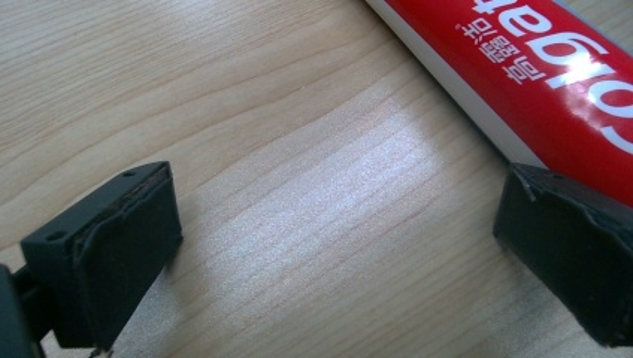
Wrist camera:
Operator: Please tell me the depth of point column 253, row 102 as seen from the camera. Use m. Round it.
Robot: 0.11 meters
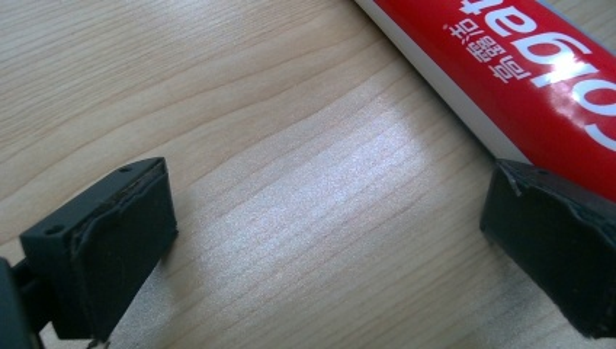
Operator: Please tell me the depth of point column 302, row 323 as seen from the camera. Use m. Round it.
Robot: 0.09 meters
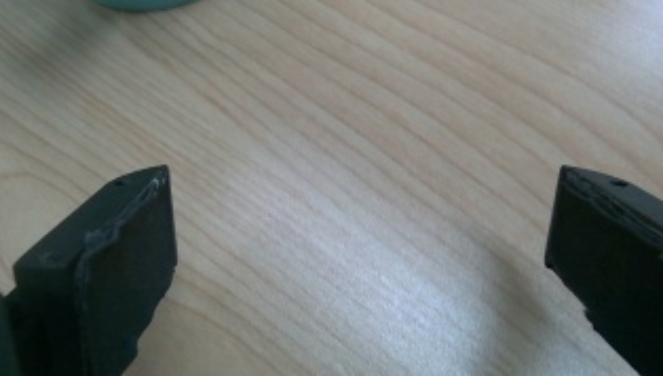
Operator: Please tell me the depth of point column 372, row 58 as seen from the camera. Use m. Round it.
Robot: 0.15 meters
